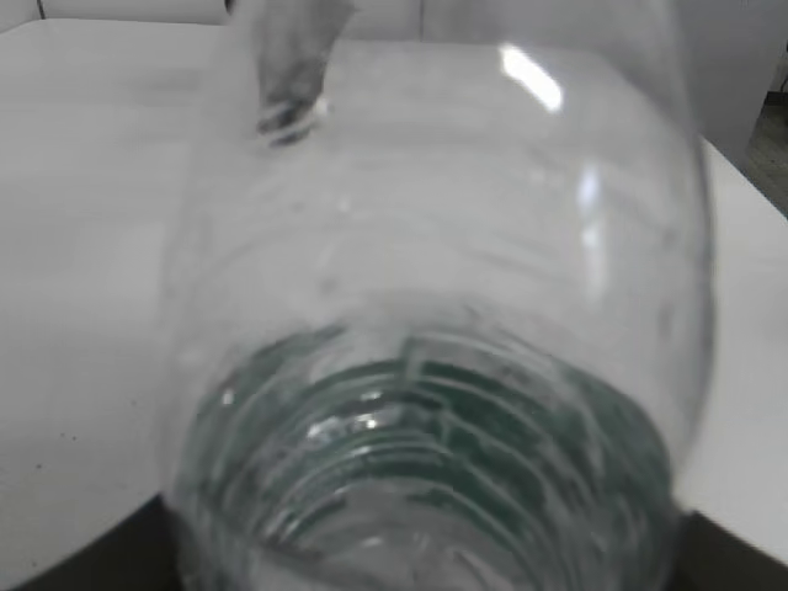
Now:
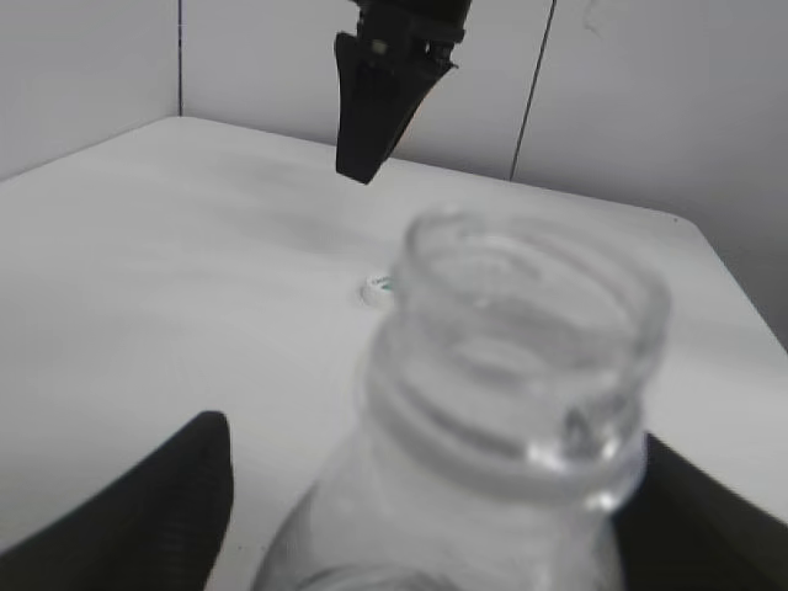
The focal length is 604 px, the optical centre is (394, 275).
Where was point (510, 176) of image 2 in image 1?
[420, 29]
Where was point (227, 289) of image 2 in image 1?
[109, 176]
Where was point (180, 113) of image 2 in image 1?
[42, 16]
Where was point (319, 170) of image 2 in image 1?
[207, 49]
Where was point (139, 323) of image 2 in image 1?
[8, 221]
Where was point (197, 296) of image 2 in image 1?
[75, 186]
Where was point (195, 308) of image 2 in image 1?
[73, 198]
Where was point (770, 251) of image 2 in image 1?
[694, 65]
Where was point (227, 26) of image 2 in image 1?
out of view
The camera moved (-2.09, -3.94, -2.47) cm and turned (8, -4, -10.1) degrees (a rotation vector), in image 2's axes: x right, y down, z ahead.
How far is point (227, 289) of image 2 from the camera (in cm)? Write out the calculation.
In image 1: (109, 176)
Lens distortion: small
With the camera's turn undone = (109, 176) rotated by (-8, 4, 10.1) degrees = (177, 220)
Disparity in y = 220 - 289 = -69 px
Pixels from centre = 220 - 275 = -55 px
Depth = (focal length * move down - pixels from centre * move ahead) / disparity = (604 * (-3.94) - (-55) * (-2.47)) / (-69) = (-2379.76 - 135.85) / (-69) = -2515.61 / (-69) = 36.5 cm
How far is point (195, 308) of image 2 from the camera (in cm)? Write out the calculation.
In image 1: (73, 198)
Lens distortion: small
With the camera's turn undone = (73, 198) rotated by (-8, 4, 10.1) degrees = (139, 235)
Disparity in y = 235 - 308 = -73 px
Pixels from centre = 235 - 275 = -40 px
Depth = (focal length * move down - pixels from centre * move ahead) / disparity = (604 * (-3.94) - (-40) * (-2.47)) / (-73) = (-2379.76 - 98.8) / (-73) = -2478.56 / (-73) = 34.0 cm
